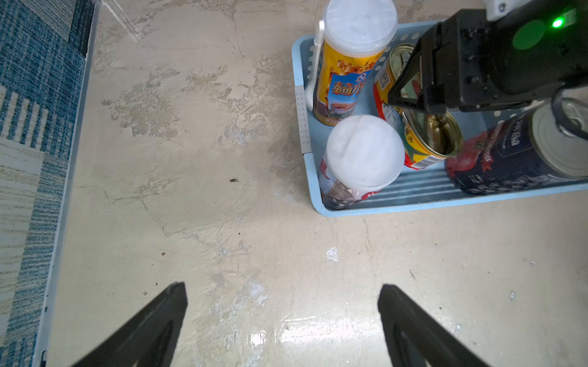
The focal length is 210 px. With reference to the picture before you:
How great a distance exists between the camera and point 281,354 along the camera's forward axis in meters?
0.25

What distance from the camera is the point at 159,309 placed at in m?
0.08

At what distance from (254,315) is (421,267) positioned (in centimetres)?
22.1

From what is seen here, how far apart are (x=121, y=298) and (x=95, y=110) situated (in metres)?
0.28

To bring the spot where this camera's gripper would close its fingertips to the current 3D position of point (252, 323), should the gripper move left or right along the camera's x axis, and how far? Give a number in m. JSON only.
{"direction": "left", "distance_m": 0.041}

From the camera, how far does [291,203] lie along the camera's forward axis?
0.952ft

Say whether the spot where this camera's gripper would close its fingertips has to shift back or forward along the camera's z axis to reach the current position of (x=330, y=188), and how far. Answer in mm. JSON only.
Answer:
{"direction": "forward", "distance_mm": 110}

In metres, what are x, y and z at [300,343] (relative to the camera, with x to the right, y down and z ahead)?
(0.019, 0.189, 0.250)

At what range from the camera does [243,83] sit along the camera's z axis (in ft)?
1.11

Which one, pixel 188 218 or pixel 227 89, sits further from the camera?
pixel 227 89

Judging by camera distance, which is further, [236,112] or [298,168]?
[236,112]

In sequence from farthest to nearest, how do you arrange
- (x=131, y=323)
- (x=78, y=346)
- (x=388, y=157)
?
(x=78, y=346), (x=388, y=157), (x=131, y=323)

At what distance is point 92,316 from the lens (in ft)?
0.87

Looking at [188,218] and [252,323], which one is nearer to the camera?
[252,323]

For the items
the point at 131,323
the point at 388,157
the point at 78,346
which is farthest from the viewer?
the point at 78,346

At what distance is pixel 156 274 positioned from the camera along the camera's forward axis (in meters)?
0.27

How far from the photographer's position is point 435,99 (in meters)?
0.17

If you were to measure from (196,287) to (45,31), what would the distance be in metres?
0.45

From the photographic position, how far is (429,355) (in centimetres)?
6.5

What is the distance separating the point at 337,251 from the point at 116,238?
30.4cm

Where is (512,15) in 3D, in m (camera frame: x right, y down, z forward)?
(0.146, -0.097, 0.131)

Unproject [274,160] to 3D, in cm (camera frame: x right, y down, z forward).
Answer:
(-1.6, -2.5, 30.6)

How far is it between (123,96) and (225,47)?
0.610ft

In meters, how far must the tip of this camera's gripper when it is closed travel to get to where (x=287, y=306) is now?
0.19

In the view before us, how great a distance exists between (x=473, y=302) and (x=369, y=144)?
0.25 m

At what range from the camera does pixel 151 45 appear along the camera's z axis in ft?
1.20

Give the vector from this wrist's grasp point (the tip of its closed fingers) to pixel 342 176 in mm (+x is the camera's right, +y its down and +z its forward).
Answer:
(47, -52, 75)
